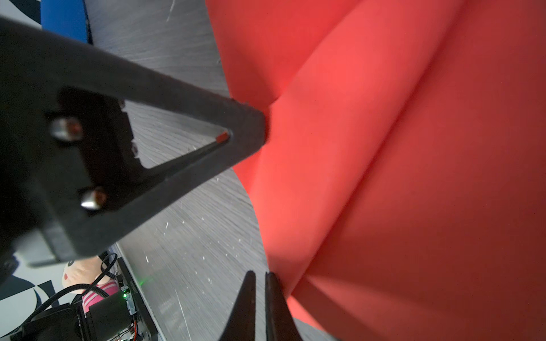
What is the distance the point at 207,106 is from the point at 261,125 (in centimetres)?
2.2

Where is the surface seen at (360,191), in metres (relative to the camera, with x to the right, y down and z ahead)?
(0.032, 0.006, 0.063)

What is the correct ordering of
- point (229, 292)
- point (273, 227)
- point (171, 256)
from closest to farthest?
point (273, 227), point (229, 292), point (171, 256)

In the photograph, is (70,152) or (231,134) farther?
(231,134)

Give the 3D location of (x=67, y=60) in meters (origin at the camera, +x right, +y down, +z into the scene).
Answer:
(-0.047, -0.026, 0.047)

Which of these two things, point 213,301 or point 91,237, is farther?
point 213,301

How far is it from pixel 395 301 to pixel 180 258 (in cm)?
18.2

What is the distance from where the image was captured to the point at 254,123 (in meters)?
0.075

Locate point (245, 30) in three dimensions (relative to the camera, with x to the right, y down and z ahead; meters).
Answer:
(-0.007, -0.055, 0.080)

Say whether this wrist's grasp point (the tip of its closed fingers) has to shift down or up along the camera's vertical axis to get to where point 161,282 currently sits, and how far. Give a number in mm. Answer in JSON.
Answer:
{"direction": "down", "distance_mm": 82}

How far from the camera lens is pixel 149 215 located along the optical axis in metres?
0.069

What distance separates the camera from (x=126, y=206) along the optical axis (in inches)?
2.54

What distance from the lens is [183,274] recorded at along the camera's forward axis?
19.0cm

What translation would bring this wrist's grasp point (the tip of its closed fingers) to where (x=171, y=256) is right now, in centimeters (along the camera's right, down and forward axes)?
(-9.6, 3.4, 11.1)

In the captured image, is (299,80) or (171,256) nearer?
(299,80)

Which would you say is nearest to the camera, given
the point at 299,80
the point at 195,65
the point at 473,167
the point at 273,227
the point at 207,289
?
the point at 473,167

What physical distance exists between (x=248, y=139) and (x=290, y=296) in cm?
7.3

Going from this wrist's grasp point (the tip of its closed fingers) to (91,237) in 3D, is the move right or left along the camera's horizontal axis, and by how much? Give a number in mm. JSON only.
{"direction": "left", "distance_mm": 54}

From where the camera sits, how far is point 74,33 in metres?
0.266

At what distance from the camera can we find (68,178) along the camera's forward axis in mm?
54

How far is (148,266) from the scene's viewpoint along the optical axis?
0.277 metres

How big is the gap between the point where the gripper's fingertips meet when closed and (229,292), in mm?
56

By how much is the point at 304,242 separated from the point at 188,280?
0.151 metres

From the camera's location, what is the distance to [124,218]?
2.57 inches

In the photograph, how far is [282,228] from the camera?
0.085 metres
